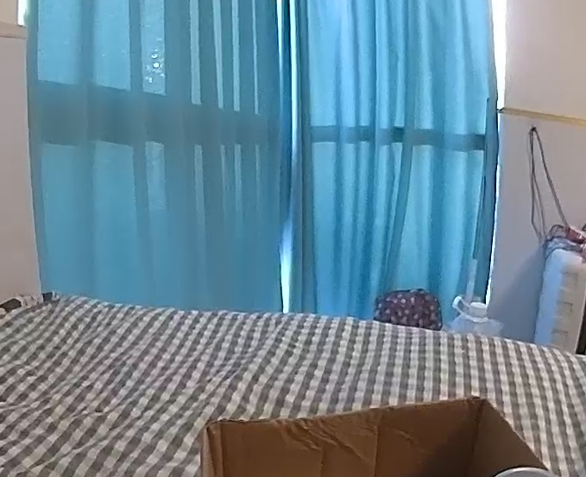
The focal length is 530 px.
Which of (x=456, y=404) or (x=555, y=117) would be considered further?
(x=555, y=117)

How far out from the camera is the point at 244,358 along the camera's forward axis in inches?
25.50

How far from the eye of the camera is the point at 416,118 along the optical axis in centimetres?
229.2

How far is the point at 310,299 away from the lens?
246.0 centimetres

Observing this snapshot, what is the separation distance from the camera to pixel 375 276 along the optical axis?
2.421 meters

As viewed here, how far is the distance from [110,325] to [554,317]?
5.189ft

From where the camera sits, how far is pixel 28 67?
84.3 cm

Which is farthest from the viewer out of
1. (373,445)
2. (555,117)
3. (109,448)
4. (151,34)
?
(555,117)

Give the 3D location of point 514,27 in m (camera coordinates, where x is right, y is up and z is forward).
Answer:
(0.945, 0.955, 2.029)

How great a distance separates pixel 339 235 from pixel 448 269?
515 mm

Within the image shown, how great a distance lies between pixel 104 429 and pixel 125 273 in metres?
0.772

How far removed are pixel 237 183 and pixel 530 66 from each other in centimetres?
133.6

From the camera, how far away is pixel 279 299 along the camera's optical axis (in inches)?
94.76

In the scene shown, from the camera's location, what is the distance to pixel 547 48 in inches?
78.47

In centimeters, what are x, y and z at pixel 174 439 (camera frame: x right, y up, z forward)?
(-10.6, -17.7, 44.2)

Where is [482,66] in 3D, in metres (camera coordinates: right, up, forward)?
(0.824, 0.789, 2.152)

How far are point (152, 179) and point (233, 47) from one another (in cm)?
69.5

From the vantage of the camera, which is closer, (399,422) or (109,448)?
(399,422)

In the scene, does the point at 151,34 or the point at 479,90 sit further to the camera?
the point at 479,90

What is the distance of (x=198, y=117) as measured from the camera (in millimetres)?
1532

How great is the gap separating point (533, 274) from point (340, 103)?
1103 mm

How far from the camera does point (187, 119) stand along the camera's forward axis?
1.462 m

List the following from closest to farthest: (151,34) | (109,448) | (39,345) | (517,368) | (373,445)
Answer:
(373,445)
(109,448)
(517,368)
(39,345)
(151,34)
